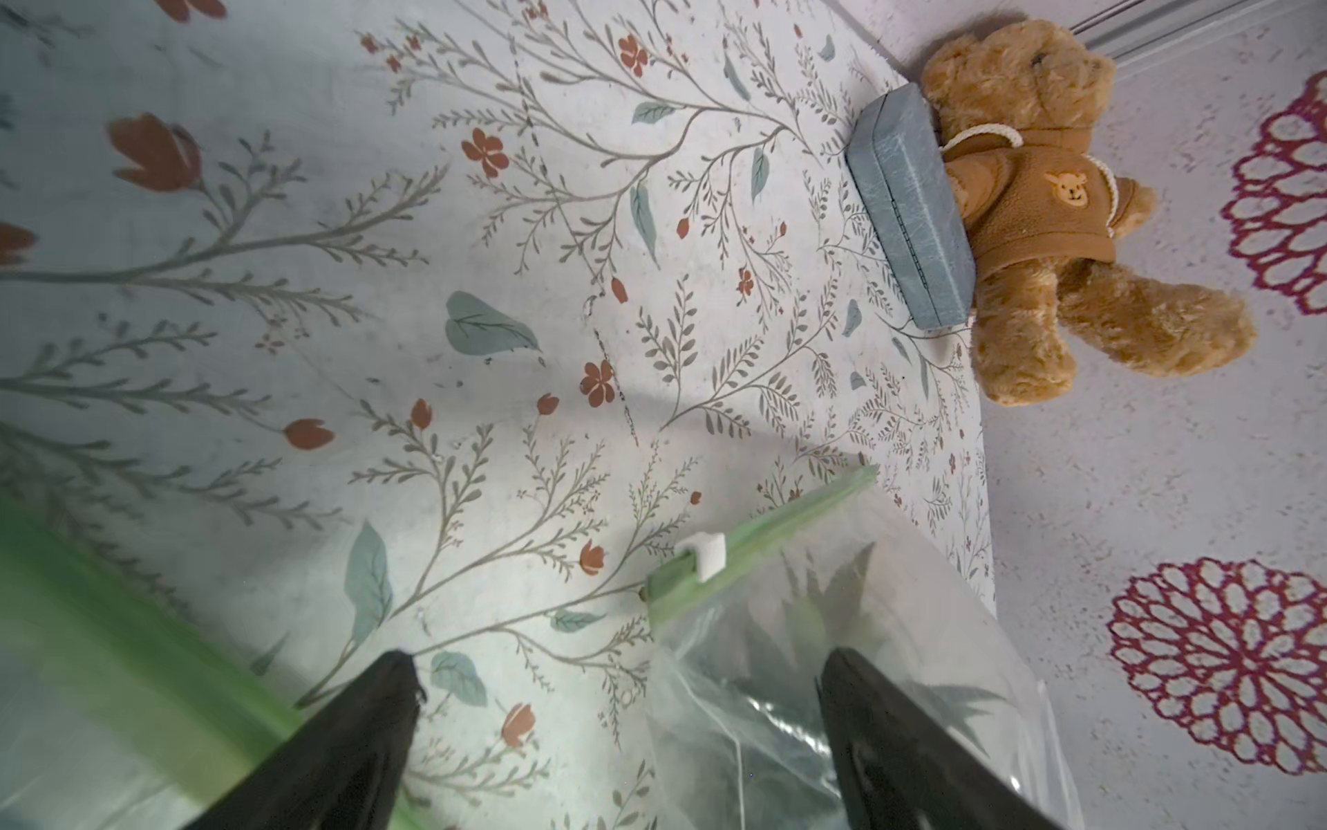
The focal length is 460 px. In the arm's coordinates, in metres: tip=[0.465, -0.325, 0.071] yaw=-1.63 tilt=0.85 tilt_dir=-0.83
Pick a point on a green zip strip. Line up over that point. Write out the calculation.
Green zip strip: pixel (674, 592)
Spot straight below the gripper: (502, 601)
Error right in the picture ≈ 0.067 m
Error up in the picture ≈ -0.007 m
Picture right, in the arm's axes = (cos(yaw), sin(yaw)) = (cos(-1.63), sin(-1.63)) = (-0.059, -0.998)
Picture up, in the arm's axes = (-sin(yaw), cos(yaw)) = (0.998, -0.059)
Move = error right * picture right + error up * picture up = 0.067 * (-0.059, -0.998) + (-0.007) * (0.998, -0.059) = (-0.011, -0.066) m
Goal = tip + move = (0.465, -0.325) + (-0.011, -0.066) = (0.454, -0.391) m
Distance to move = sqrt((-0.011)^2 + (-0.066)^2) = 0.067 m
Lined up already (within 0.02 m)? 0.067 >= 0.02, so no
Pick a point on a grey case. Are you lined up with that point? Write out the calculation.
Grey case: pixel (896, 162)
Spot straight below the gripper: (502, 601)
Error right in the picture ≈ 0.245 m
Error up in the picture ≈ 0.219 m
Picture right, in the arm's axes = (cos(yaw), sin(yaw)) = (cos(-1.63), sin(-1.63)) = (-0.059, -0.998)
Picture up, in the arm's axes = (-sin(yaw), cos(yaw)) = (0.998, -0.059)
Move = error right * picture right + error up * picture up = 0.245 * (-0.059, -0.998) + 0.219 * (0.998, -0.059) = (0.204, -0.257) m
Goal = tip + move = (0.465, -0.325) + (0.204, -0.257) = (0.669, -0.582) m
Distance to move = sqrt(0.204^2 + (-0.257)^2) = 0.328 m
Lined up (within 0.02 m)? 0.328 >= 0.02, so no
